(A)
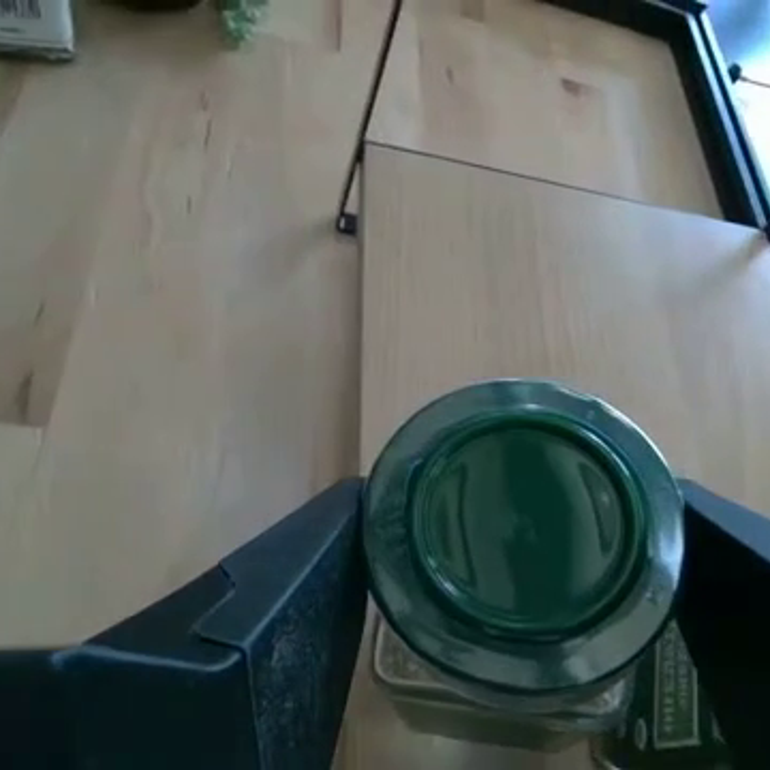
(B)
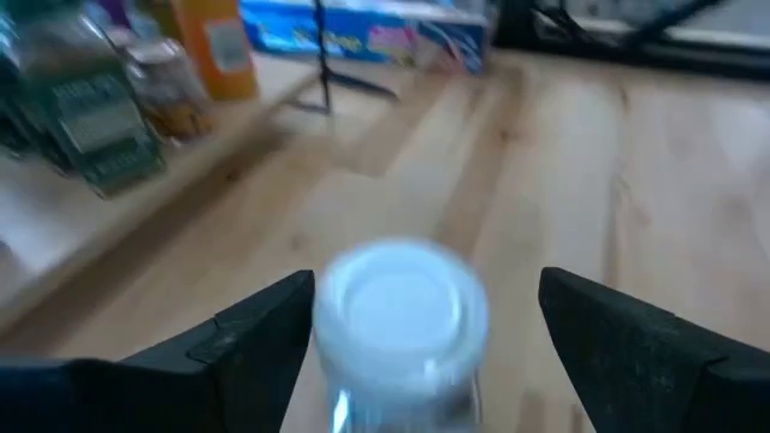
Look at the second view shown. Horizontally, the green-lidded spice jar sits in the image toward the left.
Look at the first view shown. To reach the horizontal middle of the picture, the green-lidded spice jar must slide left.
